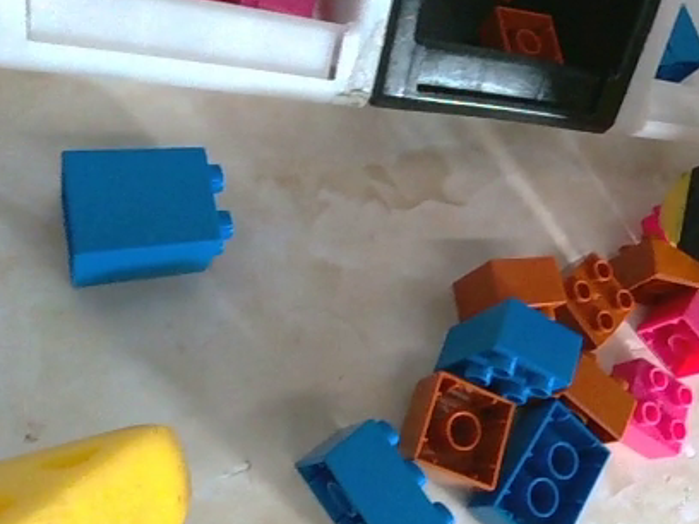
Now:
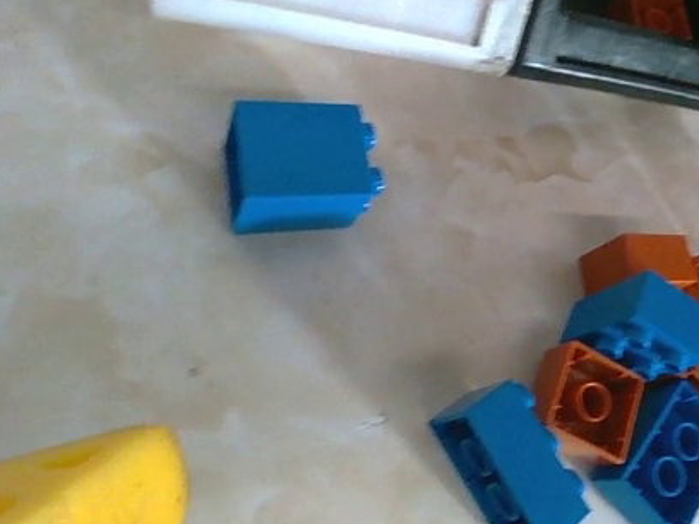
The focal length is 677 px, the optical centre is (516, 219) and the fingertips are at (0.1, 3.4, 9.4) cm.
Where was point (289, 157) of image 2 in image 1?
[125, 208]
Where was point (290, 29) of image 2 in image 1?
[126, 72]
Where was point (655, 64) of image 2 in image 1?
[521, 87]
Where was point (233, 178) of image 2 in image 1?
[68, 231]
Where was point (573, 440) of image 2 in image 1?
[441, 472]
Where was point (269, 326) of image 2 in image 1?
[116, 381]
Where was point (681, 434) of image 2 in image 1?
[553, 454]
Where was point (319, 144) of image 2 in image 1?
[160, 192]
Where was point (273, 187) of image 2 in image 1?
[109, 240]
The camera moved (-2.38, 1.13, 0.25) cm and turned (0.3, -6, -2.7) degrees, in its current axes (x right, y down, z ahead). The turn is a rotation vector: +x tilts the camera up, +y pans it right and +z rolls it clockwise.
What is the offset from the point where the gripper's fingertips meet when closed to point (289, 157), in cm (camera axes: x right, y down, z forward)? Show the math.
In image 1: (125, 208)
Lens distortion: small
Corrected for the turn = (125, 208) rotated by (-0.3, 6, 2.7) degrees = (215, 196)
Parallax in x = 215 − 289 = -74 px
Pixels from centre = 215 − 516 = -301 px
Depth = (focal length × move right − pixels from centre × move ahead) ÷ parallax = (677 × (-2.38) − (-301) × 0.25) ÷ (-74) = (-1611.26 − (-75.25)) ÷ (-74) = -1536.01 ÷ (-74) = 20.8 cm
Right of the camera = (x − centre x) × depth ÷ focal length = (289 − 516) × 20.8 ÷ 677 = -7.0 cm
Down from the camera = (y − centre y) × depth ÷ focal length = (157 − 219) × 20.8 ÷ 677 = -1.9 cm
From the fingertips = (right, down, depth) − fingertips = (-7.0, -1.9, 20.8) − (0.1, 3.4, 9.4) = (-7.1, -5.3, 11.4) cm
Is that point where the fingertips would close? no
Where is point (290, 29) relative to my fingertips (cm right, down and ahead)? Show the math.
In image 1: (126, 72)
Lens distortion: small
Corrected for the turn = (126, 72) rotated by (-0.3, 6, 2.7) degrees = (222, 68)
Parallax in x = 222 − 290 = -68 px
Pixels from centre = 222 − 516 = -294 px
Depth = (focal length × move right − pixels from centre × move ahead) ÷ parallax = (677 × (-2.38) − (-294) × 0.25) ÷ (-68) = (-1611.26 − (-73.5)) ÷ (-68) = -1537.76 ÷ (-68) = 22.6 cm
Right of the camera = (x − centre x) × depth ÷ focal length = (290 − 516) × 22.6 ÷ 677 = -7.5 cm
Down from the camera = (y − centre y) × depth ÷ focal length = (29 − 219) × 22.6 ÷ 677 = -6.3 cm
From the fingertips = (right, down, depth) − fingertips = (-7.5, -6.3, 22.6) − (0.1, 3.4, 9.4) = (-7.6, -9.7, 13.2) cm
Is that point where the fingertips would close? no
